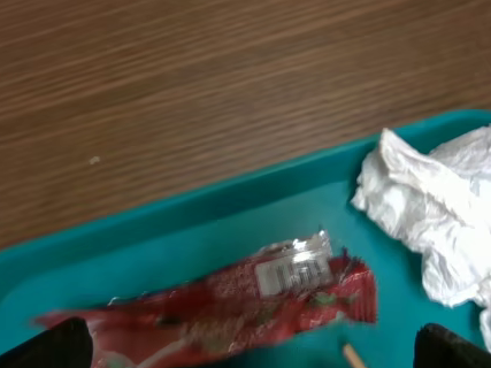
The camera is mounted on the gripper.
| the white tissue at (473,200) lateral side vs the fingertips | Right. |
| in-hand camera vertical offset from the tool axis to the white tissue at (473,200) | 0.008m up. |
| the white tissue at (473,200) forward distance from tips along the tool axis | 0.065m. |
